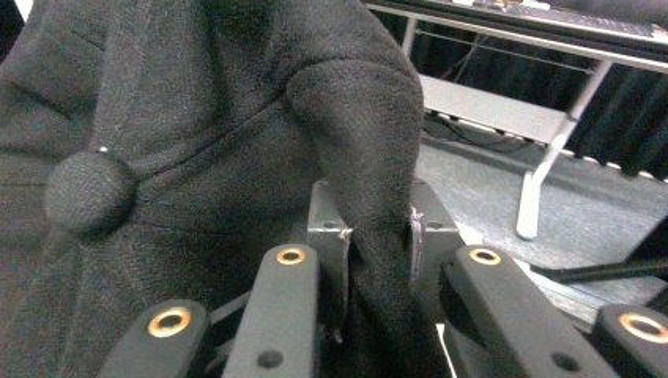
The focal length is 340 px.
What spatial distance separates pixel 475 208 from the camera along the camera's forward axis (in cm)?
149.5

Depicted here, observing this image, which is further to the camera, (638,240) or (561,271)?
(638,240)

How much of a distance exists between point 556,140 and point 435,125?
2.266 feet

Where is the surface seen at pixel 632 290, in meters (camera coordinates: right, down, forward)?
(1.047, 0.358, 1.191)

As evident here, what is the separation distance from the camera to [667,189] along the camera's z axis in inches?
68.92

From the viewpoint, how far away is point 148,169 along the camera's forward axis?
0.300 feet

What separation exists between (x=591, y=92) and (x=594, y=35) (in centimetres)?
61.3

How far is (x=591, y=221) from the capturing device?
4.943 ft

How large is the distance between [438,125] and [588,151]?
80.5 cm

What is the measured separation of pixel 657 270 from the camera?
3.396 ft

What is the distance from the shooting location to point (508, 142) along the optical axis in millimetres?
2006

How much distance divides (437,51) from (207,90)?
1883mm

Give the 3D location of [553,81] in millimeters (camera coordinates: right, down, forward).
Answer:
(1009, -492, 1557)

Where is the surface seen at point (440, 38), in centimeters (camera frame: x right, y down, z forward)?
(53.8, -75.5, 171.6)

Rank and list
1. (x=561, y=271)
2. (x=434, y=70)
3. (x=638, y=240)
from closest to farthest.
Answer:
(x=561, y=271) → (x=638, y=240) → (x=434, y=70)

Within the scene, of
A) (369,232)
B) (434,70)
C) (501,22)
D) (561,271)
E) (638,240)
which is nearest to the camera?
(369,232)

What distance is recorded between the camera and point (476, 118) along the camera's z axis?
1.643m

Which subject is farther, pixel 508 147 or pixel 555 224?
pixel 508 147

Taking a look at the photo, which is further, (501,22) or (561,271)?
(561,271)

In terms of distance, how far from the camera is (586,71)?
1368 millimetres

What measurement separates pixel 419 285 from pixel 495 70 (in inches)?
72.79

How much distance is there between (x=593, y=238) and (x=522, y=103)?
64.8cm

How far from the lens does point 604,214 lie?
1.547 metres
